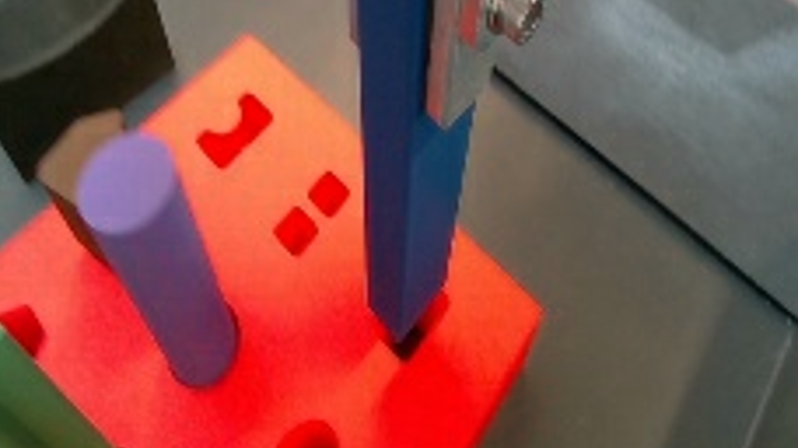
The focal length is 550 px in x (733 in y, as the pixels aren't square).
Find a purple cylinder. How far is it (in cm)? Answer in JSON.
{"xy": [131, 197], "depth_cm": 18.2}
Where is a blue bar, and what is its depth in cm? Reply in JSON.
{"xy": [411, 166], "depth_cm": 15.8}
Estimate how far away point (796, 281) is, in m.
0.316
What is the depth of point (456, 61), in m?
0.129
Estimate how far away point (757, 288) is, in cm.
33.0
